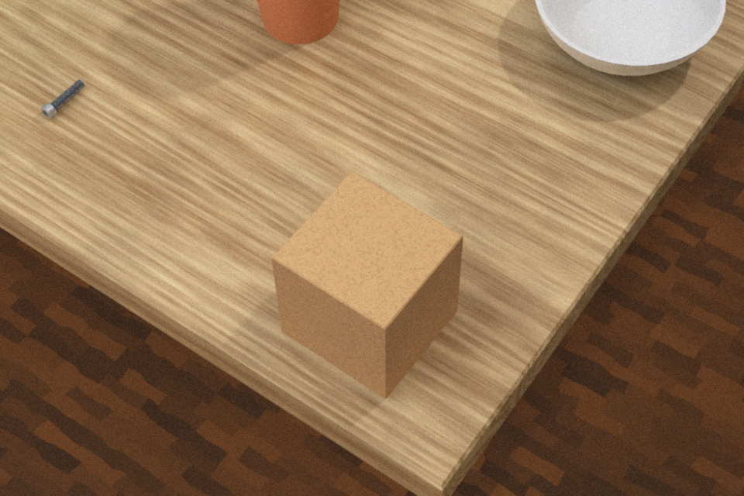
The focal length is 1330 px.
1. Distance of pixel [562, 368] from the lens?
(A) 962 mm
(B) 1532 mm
(B) 1532 mm
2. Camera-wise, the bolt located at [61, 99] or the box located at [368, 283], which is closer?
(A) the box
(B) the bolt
(A) the box
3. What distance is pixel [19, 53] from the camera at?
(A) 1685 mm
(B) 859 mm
(B) 859 mm
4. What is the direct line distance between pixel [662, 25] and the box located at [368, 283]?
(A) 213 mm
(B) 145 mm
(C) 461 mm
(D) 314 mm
(D) 314 mm
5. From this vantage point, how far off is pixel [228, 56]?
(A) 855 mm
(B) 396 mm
(A) 855 mm
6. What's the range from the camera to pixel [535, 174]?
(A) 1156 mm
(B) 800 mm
(B) 800 mm
